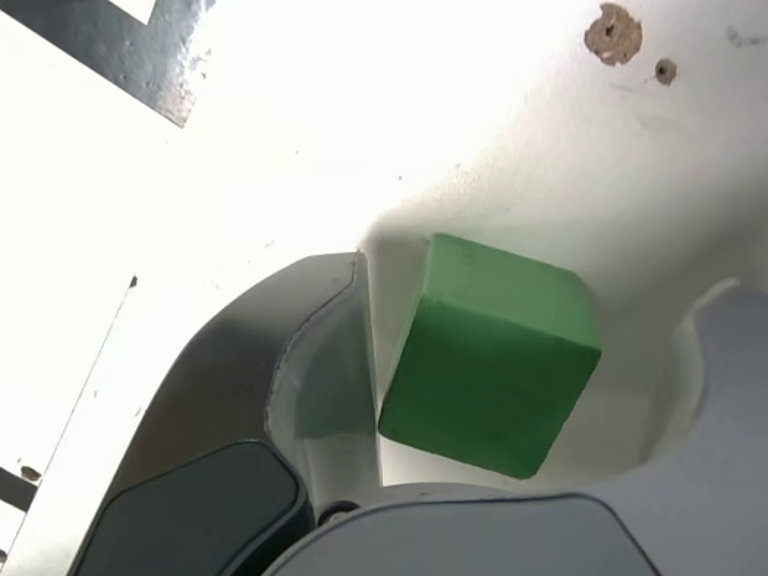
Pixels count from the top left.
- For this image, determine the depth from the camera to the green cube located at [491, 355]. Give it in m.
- 0.120 m.
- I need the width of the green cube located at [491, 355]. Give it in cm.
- Somewhere near 3.9 cm.
